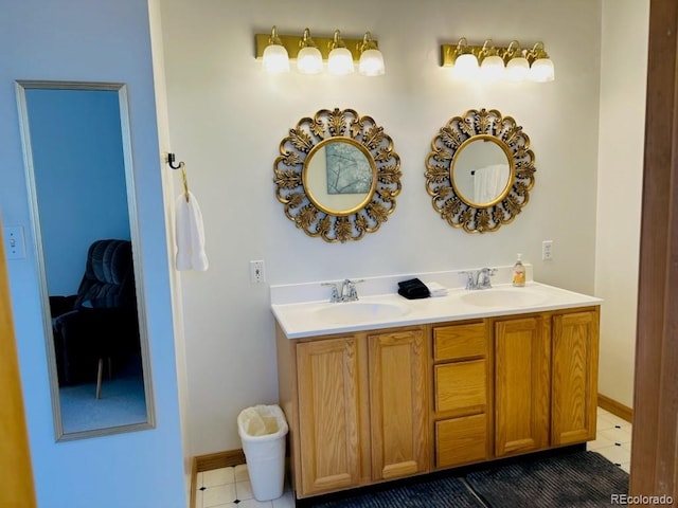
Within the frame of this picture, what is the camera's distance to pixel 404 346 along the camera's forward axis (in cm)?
222

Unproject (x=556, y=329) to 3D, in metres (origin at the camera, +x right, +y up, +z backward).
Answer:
(1.14, -0.40, -2.42)

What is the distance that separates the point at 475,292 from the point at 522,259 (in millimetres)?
441

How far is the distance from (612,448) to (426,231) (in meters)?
1.62

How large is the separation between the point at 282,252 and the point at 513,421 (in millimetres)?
1519

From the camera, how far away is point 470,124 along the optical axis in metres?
2.75

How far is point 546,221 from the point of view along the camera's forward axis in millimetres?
2959

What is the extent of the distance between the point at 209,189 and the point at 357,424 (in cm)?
141

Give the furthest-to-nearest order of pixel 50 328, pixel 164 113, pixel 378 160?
pixel 378 160 > pixel 164 113 > pixel 50 328

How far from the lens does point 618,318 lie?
2.93 meters

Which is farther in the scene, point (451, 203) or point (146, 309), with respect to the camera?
point (451, 203)

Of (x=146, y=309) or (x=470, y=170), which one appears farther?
(x=470, y=170)

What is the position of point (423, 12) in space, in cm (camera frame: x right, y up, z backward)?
(48, 138, -262)

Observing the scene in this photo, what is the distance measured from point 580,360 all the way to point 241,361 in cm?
184

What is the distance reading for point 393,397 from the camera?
223 centimetres

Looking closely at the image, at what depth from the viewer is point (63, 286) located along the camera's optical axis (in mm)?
1752

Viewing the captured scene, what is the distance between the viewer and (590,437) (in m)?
2.54

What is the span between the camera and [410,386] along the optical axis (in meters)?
2.25

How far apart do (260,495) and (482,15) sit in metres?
2.92

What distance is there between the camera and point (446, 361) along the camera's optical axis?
2279 millimetres

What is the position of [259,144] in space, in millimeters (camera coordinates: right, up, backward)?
(-429, 588, -2473)

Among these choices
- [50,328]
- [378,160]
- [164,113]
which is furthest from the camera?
[378,160]

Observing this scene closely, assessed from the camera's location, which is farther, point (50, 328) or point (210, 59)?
point (210, 59)
